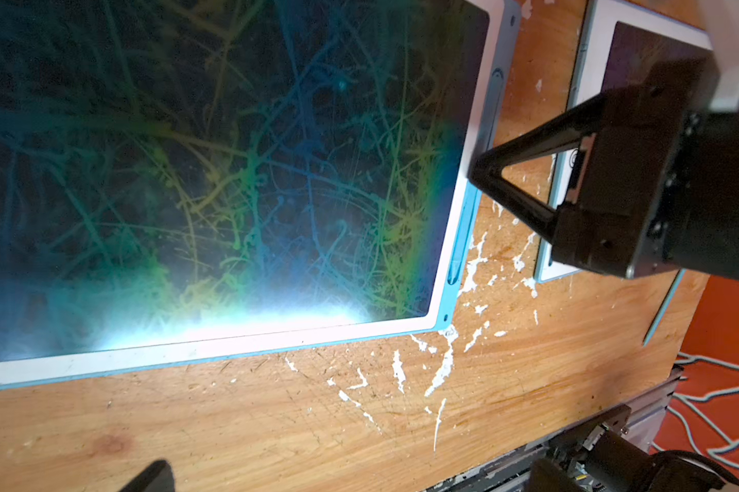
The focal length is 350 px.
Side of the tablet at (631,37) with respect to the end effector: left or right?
right
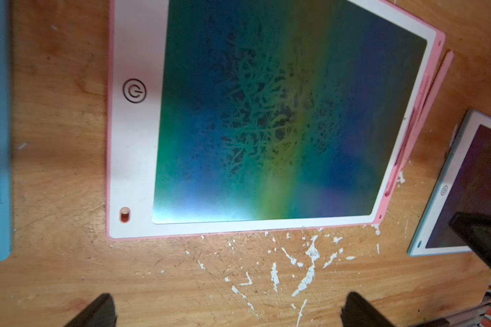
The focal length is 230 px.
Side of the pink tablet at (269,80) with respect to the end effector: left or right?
right
